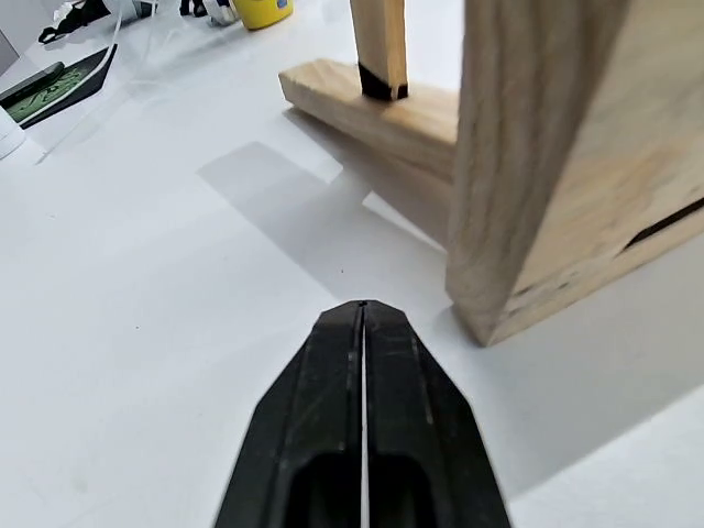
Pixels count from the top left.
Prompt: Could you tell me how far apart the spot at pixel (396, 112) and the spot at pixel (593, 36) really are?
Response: 4.2 in.

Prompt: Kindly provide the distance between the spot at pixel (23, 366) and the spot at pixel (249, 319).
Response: 4.8 in.

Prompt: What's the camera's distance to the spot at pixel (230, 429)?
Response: 4.5 in.

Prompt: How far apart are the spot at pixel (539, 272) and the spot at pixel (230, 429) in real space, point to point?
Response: 4.2 in.

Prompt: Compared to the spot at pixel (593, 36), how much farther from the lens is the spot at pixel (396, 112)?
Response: 3.9 in.

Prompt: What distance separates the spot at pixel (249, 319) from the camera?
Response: 5.5 in.

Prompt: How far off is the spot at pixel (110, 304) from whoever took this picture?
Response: 6.7 in.

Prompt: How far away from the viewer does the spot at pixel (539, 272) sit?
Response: 3.0 in.

